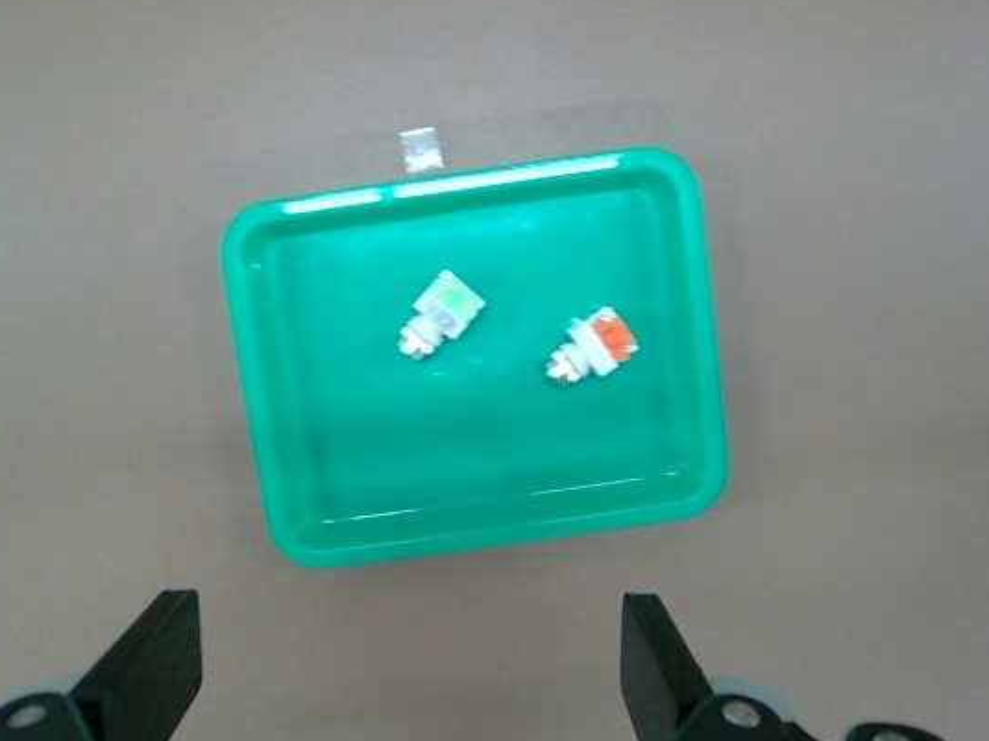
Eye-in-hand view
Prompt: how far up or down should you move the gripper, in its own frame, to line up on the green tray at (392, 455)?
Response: Down 57 mm.

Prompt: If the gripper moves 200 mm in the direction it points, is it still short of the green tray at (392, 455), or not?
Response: Yep.

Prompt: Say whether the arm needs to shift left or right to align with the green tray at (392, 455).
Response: Left.

